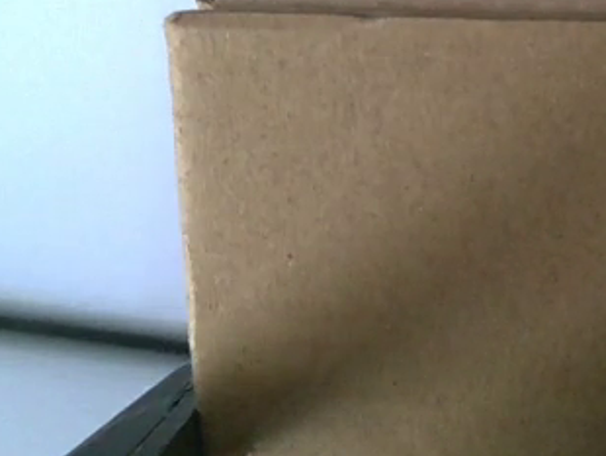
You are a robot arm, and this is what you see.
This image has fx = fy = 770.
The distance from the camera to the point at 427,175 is 7.9 cm.
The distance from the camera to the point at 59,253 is 87.2 cm.
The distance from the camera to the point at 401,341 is 8.7 cm.
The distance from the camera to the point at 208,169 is 8.1 cm.
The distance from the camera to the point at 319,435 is 9.2 cm.
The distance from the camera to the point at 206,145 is 8.0 cm.
